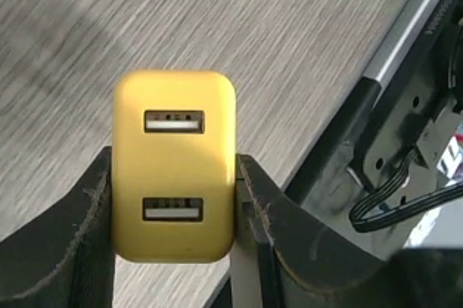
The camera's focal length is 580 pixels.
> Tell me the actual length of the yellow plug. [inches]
1.5 inches
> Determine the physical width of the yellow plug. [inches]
1.0 inches
